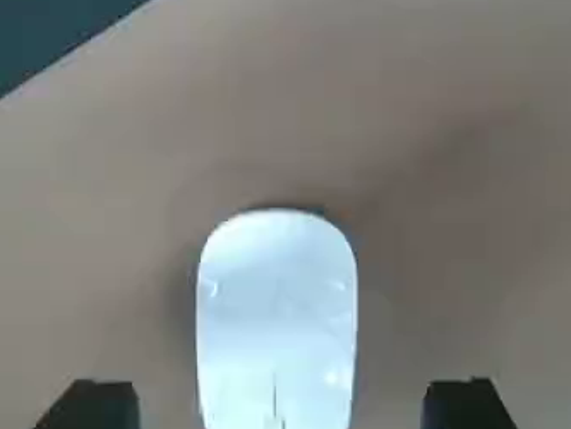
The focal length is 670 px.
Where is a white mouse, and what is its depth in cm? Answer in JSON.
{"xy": [276, 301], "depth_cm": 23.7}
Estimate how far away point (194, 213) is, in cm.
24.5
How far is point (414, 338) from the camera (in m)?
0.264
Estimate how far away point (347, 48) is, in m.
0.224
